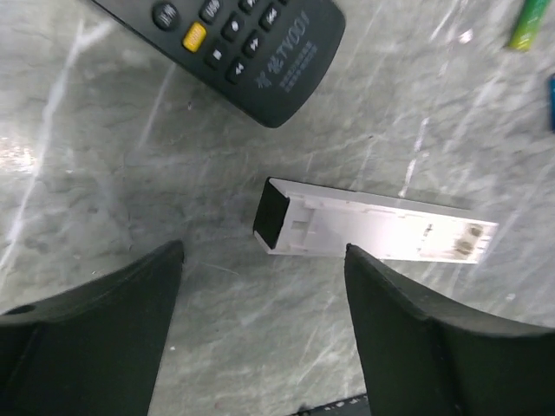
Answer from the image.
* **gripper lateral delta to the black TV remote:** 0.002m to the right
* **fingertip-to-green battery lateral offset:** 0.134m to the right
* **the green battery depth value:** 0.174m
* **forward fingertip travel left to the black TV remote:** 0.028m
